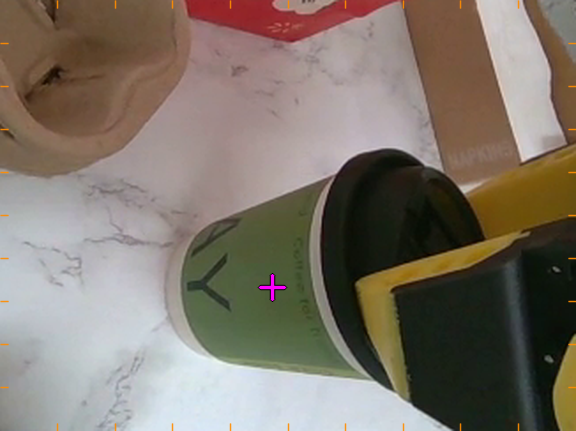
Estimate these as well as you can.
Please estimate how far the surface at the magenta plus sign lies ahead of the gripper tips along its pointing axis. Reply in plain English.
That'd be 129 mm.
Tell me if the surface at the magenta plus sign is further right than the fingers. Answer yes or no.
Yes.
